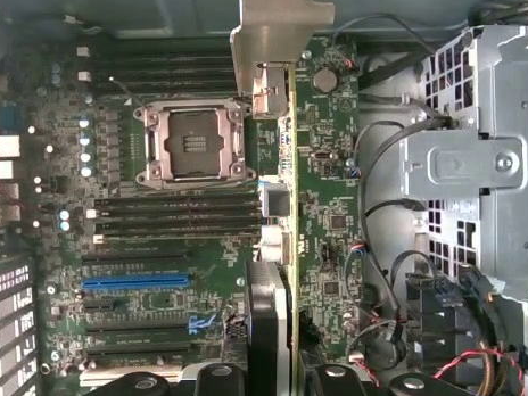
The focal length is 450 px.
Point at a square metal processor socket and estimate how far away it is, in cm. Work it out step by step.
Position in the image: (195, 135)
Edges: (146, 146), (243, 142)
Apparent size = sqrt((243 - 146)**2 + (146 - 142)**2) = 97 px
Real size ~ 8.3 cm
Depth = focal length * real size / apparent size = 450 * 8.3 / 97 = 38.5 cm
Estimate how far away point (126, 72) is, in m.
0.381
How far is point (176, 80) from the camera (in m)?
0.383
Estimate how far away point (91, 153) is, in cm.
38.3
